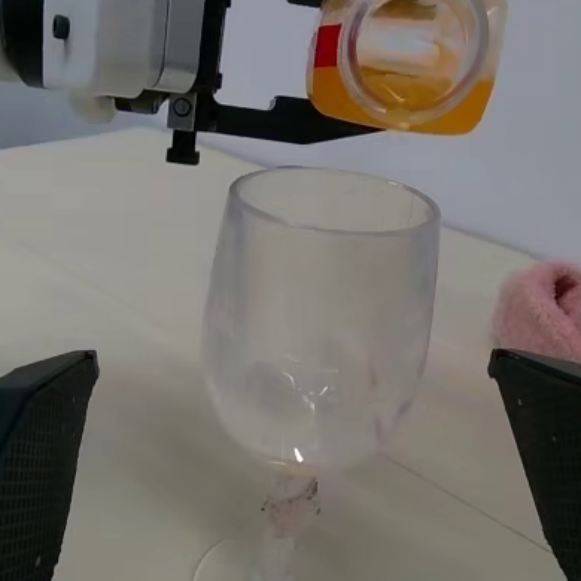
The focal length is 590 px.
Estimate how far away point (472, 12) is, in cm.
15.5
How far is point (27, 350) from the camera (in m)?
0.383
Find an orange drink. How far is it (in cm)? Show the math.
Position in the image: (408, 108)
Opposite edges: (312, 38), (500, 58)
Apparent size = √((500 - 312)² + (58 - 38)²) = 189 px
True size ≈ 5.3 cm
Depth = focal length × true size / apparent size = 590 × 5.3 / 189 = 16.5 cm
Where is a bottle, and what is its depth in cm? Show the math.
Position in the image: (405, 54)
Opposite edges: (313, 36), (497, 59)
Apparent size = √((497 - 313)² + (59 - 36)²) = 185 px
True size ≈ 5.2 cm
Depth = focal length × true size / apparent size = 590 × 5.2 / 185 = 16.6 cm
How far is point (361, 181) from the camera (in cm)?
17.4
